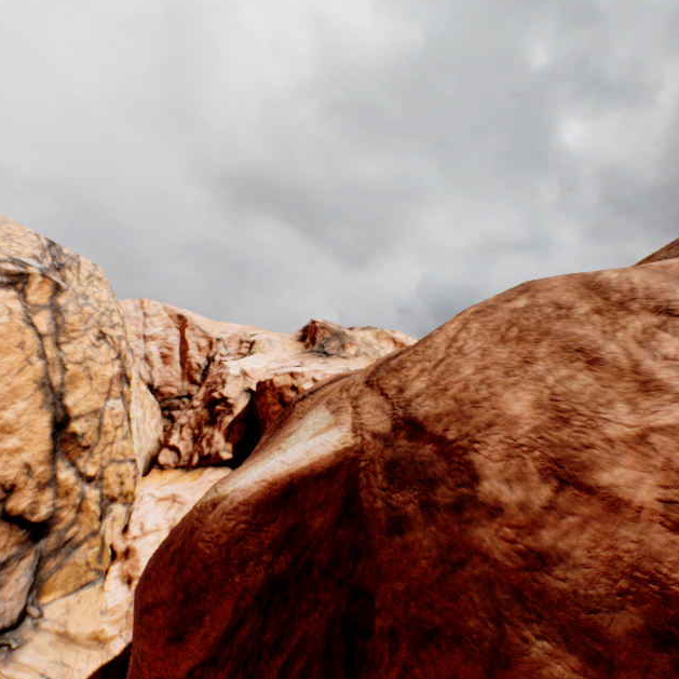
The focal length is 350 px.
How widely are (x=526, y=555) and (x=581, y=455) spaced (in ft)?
2.37

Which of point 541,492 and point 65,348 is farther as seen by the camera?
point 65,348

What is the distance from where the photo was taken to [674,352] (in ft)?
9.44

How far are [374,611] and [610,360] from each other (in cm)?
275

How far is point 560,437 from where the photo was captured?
7.69 feet

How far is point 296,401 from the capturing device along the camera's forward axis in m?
5.17

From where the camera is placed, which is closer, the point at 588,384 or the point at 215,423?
the point at 588,384

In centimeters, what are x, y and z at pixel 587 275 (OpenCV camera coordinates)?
(309, -78, 429)

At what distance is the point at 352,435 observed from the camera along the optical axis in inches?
129

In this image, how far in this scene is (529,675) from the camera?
1.85 metres

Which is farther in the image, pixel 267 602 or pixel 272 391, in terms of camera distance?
pixel 272 391

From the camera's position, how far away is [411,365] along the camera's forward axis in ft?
12.6

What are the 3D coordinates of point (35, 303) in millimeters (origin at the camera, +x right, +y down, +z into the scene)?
(-15751, -1806, 17963)

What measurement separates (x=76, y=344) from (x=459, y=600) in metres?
23.6

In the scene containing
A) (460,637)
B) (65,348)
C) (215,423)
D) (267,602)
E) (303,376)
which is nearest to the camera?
(460,637)

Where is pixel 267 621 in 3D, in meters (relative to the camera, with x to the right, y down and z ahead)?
(-0.66, 2.57, 3.13)

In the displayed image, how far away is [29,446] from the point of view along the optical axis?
16.9m

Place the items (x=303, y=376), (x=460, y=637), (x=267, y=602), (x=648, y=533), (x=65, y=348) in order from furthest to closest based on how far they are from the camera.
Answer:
(x=303, y=376), (x=65, y=348), (x=267, y=602), (x=460, y=637), (x=648, y=533)

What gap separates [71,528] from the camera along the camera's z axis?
18672 millimetres

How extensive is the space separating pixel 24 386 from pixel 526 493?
22066 mm

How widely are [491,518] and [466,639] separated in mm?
696

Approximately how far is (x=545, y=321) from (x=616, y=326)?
23.5 inches

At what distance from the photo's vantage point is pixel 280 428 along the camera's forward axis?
480 cm
